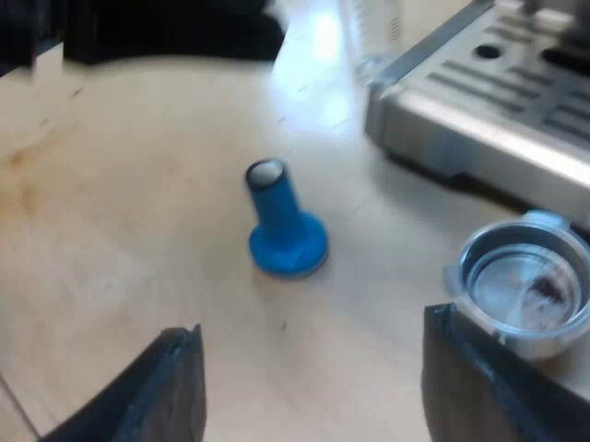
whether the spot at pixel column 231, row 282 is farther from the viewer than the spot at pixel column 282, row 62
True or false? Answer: False.
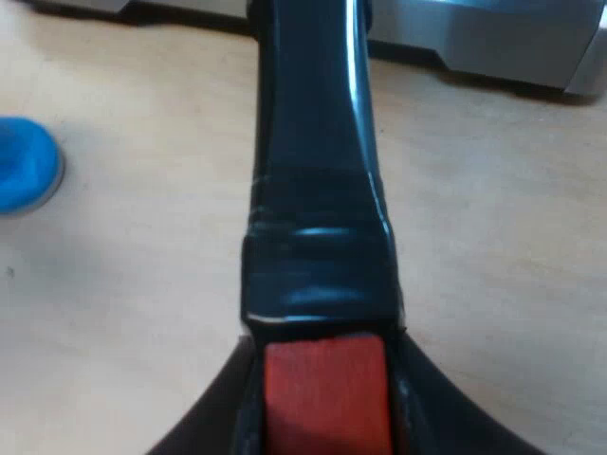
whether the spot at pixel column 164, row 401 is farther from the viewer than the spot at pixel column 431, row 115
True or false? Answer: False.
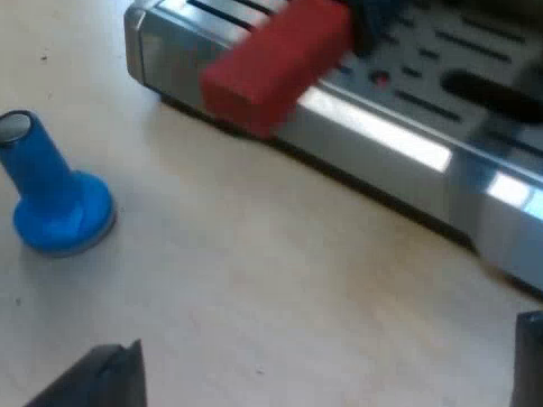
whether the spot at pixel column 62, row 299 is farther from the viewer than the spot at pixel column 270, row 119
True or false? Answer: True.
